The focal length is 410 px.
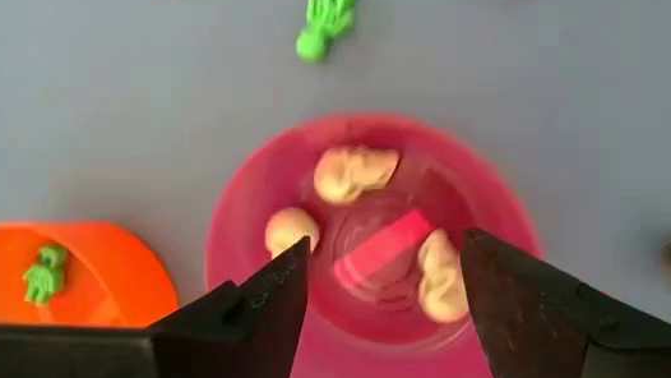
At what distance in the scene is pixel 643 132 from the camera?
0.15 m

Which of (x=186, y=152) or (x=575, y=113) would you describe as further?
(x=186, y=152)

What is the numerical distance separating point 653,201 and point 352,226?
0.379 feet

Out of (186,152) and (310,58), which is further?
(186,152)

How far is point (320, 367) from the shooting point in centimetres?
17.7

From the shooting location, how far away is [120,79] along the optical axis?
20.8 centimetres

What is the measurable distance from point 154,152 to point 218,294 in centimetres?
16.0

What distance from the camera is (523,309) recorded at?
2.93 inches

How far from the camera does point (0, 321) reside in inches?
8.85

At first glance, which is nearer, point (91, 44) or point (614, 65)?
point (614, 65)

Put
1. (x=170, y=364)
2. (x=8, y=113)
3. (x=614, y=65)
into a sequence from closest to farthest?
(x=170, y=364)
(x=614, y=65)
(x=8, y=113)

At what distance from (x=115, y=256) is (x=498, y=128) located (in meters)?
0.18

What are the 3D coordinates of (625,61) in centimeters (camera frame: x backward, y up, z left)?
(-14.6, 4.6, -10.5)

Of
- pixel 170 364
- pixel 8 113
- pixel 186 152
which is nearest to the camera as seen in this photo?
pixel 170 364

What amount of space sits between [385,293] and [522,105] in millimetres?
96

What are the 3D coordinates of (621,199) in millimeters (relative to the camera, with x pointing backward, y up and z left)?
(-153, -4, -108)

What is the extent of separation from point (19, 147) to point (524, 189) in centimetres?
26.7

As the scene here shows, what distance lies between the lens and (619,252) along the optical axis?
6.16 inches

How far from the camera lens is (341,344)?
0.618 feet

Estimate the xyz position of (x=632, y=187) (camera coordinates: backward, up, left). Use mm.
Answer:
(-152, 1, -110)

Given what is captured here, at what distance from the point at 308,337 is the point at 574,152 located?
0.440 feet

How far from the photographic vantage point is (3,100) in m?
0.23

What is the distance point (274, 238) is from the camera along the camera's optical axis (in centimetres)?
17.5
